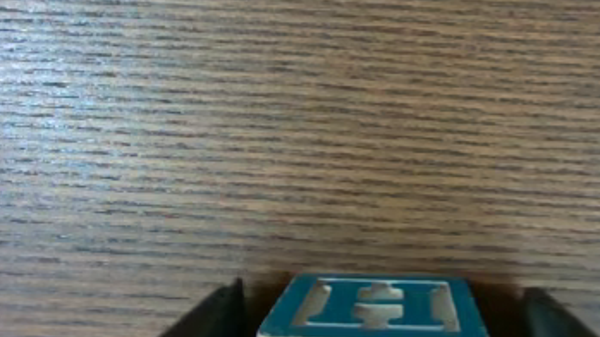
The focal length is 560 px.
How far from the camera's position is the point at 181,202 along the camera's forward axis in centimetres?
10.8

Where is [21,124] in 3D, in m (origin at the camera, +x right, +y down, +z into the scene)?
(-0.051, -0.009, 0.112)

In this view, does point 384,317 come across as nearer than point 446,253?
Yes

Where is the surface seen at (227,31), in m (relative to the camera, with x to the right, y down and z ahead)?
(-0.013, -0.026, 0.105)

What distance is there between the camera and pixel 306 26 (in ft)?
0.336

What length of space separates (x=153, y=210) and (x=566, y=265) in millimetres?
76

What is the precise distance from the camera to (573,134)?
3.77 inches

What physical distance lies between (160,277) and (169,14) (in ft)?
0.160

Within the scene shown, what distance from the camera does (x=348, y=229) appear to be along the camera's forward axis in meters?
0.103

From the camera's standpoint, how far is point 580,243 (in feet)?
0.318

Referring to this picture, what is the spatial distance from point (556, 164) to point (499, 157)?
0.010 metres

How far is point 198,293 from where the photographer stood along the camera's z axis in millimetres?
109

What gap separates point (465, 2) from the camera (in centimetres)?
9.7

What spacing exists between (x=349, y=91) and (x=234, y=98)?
21mm

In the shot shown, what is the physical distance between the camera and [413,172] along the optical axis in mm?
101

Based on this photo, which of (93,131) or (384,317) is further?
(93,131)

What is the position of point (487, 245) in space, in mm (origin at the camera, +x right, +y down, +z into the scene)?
(34, 14, 100)

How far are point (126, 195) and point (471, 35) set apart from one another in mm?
70

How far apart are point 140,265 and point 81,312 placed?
1.4 centimetres

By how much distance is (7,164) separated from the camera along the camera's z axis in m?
0.112
